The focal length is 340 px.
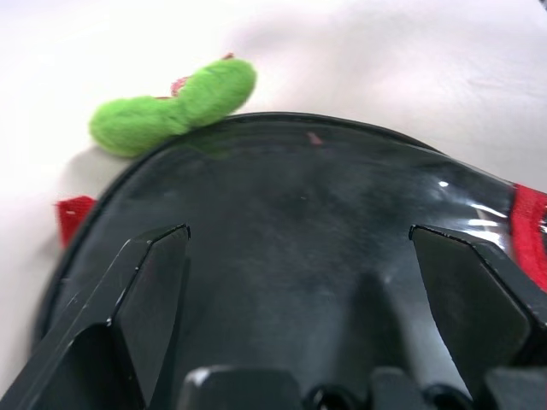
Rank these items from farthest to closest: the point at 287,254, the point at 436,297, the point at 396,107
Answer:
the point at 396,107 → the point at 287,254 → the point at 436,297

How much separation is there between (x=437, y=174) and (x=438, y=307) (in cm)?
7.7

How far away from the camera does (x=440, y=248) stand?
0.09 meters

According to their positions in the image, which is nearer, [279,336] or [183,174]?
[279,336]

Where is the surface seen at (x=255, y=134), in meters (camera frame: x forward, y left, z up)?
(0.159, 0.008, 0.034)

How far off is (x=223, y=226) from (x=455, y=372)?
0.09 metres

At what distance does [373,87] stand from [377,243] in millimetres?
130

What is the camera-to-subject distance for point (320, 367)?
9.5 cm

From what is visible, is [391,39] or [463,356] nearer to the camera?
[463,356]

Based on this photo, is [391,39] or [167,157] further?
[391,39]

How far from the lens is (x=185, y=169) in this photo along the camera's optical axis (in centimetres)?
14.4

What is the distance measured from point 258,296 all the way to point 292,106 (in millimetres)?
122

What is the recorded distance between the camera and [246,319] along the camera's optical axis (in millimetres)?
103

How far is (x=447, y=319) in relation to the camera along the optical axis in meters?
0.08

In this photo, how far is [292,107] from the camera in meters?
0.19

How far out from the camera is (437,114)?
20.0cm

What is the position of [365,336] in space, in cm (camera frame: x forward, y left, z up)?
(10.2, -2.8, -4.0)

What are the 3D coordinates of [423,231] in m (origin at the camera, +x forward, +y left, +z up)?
(0.098, -0.043, -0.007)

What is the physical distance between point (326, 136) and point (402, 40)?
15.1cm

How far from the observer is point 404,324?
0.341ft

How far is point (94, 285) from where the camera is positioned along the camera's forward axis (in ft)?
0.21

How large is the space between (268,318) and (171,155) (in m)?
0.09

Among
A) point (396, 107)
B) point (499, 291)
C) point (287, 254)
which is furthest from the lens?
point (396, 107)
